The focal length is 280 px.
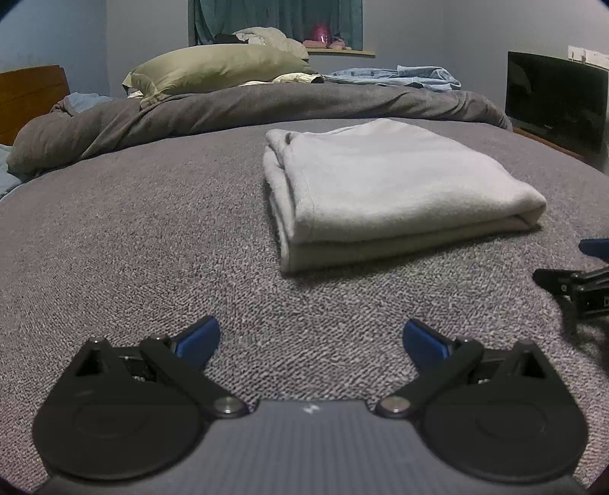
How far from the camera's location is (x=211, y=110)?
0.721 m

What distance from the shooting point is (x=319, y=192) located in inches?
7.68

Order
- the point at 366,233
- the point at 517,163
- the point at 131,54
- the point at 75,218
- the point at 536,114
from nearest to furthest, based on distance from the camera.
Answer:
the point at 366,233 < the point at 75,218 < the point at 517,163 < the point at 536,114 < the point at 131,54

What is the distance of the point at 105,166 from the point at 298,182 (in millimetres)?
661

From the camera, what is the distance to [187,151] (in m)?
0.554

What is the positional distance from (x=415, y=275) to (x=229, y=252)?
15.1 cm

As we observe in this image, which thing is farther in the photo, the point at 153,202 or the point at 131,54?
the point at 131,54

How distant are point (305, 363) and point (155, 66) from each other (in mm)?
1184

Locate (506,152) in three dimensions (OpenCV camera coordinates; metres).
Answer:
(0.441, -0.235, 0.497)

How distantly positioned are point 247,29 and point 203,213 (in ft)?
9.189

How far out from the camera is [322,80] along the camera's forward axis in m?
1.042

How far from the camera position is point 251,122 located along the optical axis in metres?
0.755

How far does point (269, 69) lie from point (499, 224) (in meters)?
1.104

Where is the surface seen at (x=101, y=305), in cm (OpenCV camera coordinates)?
(-16.6, 3.9, 17.7)

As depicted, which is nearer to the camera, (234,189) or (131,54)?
(234,189)

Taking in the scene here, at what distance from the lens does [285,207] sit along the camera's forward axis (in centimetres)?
20.9

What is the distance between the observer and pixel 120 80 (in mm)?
1923

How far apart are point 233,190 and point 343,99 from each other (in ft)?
1.978

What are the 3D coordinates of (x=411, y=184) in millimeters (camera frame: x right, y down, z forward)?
(81, -58, 214)

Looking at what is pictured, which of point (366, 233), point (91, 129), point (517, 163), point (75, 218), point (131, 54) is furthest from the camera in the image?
point (131, 54)

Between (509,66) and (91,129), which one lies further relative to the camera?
(509,66)

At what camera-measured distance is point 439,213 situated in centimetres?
20.1

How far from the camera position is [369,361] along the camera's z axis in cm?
14.7
